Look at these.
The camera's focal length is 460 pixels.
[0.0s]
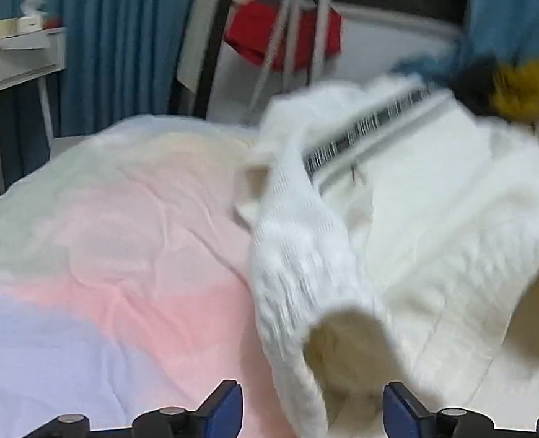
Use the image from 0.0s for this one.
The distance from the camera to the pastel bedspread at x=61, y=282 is 362 millimetres.
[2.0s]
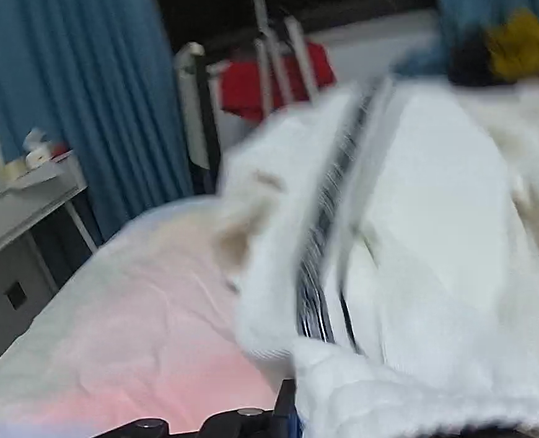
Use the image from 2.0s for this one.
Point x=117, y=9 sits 1802 millimetres from the camera.
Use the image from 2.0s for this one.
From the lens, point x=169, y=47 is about 1981 millimetres away.
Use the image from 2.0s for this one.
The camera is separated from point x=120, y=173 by 2058 millimetres.
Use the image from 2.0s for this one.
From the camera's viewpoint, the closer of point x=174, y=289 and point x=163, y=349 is point x=163, y=349.
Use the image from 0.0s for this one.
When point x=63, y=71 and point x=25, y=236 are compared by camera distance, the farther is point x=63, y=71.
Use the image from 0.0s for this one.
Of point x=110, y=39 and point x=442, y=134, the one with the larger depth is point x=110, y=39.
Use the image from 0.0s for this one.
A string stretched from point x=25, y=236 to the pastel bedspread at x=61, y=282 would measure 107 millimetres.
